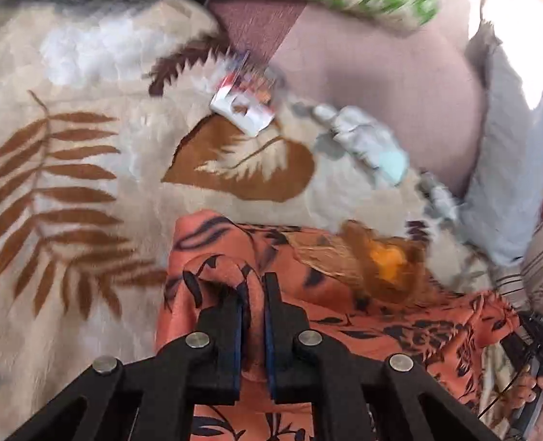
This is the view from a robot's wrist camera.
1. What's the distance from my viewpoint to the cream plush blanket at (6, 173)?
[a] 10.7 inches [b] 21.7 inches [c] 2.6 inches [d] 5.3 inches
[d]
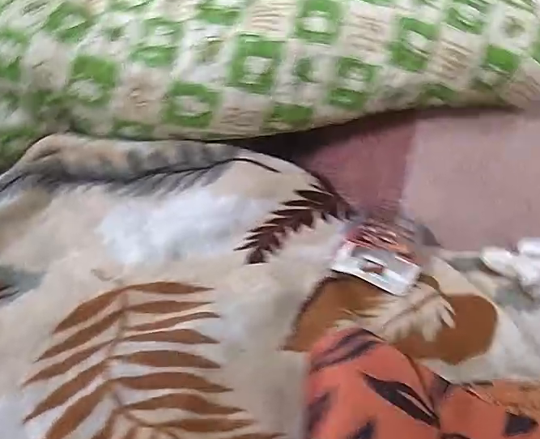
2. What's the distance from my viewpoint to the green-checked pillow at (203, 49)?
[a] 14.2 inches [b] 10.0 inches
[a]
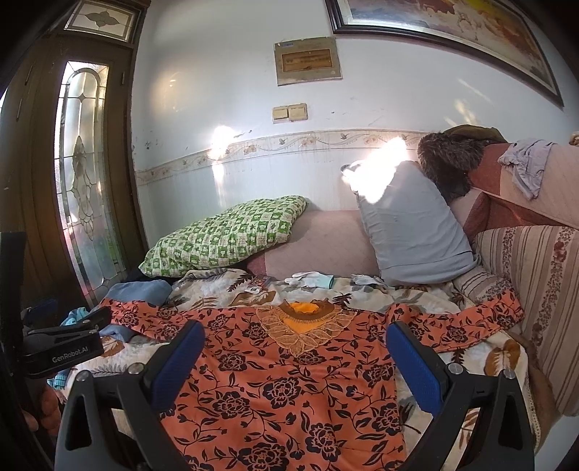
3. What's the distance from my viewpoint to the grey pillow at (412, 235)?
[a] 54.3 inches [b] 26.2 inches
[b]
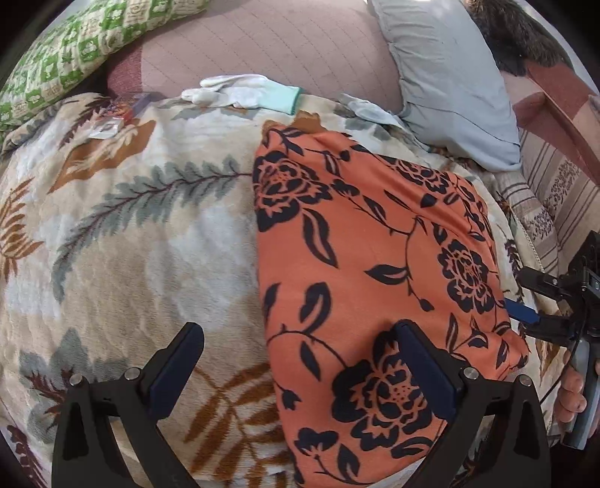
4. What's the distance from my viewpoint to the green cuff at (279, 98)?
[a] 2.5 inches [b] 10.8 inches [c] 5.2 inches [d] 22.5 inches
[b]
